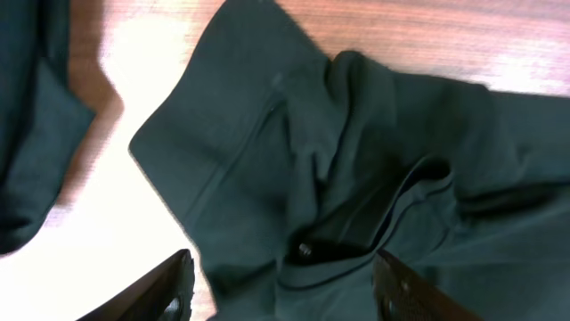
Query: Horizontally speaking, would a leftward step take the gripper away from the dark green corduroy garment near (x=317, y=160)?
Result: Yes.
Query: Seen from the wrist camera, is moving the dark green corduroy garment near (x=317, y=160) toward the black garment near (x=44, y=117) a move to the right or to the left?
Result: left
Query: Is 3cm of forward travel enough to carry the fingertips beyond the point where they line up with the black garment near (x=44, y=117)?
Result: No.
